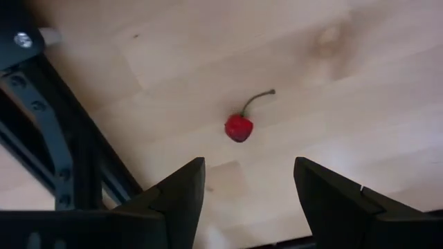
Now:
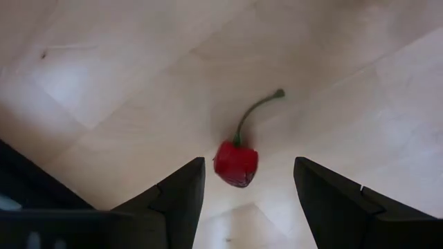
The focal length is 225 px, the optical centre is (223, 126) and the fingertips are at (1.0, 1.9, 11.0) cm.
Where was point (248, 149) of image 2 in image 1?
[248, 120]
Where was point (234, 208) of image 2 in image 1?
[223, 163]
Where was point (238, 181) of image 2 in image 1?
[239, 137]
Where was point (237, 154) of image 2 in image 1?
[241, 122]
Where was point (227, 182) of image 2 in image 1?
[231, 138]
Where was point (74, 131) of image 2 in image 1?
[131, 89]
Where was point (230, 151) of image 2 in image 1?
[236, 120]
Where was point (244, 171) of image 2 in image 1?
[245, 132]
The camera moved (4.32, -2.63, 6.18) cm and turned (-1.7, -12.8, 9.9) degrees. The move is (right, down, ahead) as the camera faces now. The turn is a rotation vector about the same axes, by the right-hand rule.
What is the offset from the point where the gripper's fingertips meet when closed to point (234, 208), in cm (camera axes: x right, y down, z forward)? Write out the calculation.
Same point in image 1: (223, 163)
Lens distortion: small
Corrected for the turn = (223, 163) rotated by (1.7, 12.8, -9.9) degrees = (280, 152)
Parallax in y = 152 − 208 = -56 px
Pixels from centre = 152 − 126 = 26 px
Depth = (focal length × move down − pixels from centre × move ahead) / parallax = (225 × (-2.63) − 26 × 6.18) / (-56) = (-591.75 − 160.68) / (-56) = -752.43 / (-56) = 13.4 cm
Right of the camera = (x − centre x) × depth / focal length = (234 − 223) × 13.4 / 225 = 0.7 cm
Down from the camera = (y − centre y) × depth / focal length = (208 − 126) × 13.4 / 225 = 4.9 cm
From the fingertips = (right, down, depth) − fingertips = (0.7, 4.9, 13.4) − (1.0, 1.9, 11.0) = (-0.3, 3.0, 2.4) cm
Between the fingers? no
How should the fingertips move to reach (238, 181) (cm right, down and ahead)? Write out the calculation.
Same point in image 1: (239, 137)
Lens distortion: small
Corrected for the turn = (239, 137) rotated by (1.7, 12.8, -9.9) degrees = (292, 123)
Parallax in y = 123 − 181 = -58 px
Pixels from centre = 123 − 126 = -3 px
Depth = (focal length × move down − pixels from centre × move ahead) / parallax = (225 × (-2.63) − (-3) × 6.18) / (-58) = (-591.75 − (-18.54)) / (-58) = -573.21 / (-58) = 9.9 cm
Right of the camera = (x − centre x) × depth / focal length = (238 − 223) × 9.9 / 225 = 0.7 cm
Down from the camera = (y − centre y) × depth / focal length = (181 − 126) × 9.9 / 225 = 2.4 cm
From the fingertips = (right, down, depth) − fingertips = (0.7, 2.4, 9.9) − (1.0, 1.9, 11.0) = (-0.3, 0.5, -1.1) cm
Between the fingers? yes
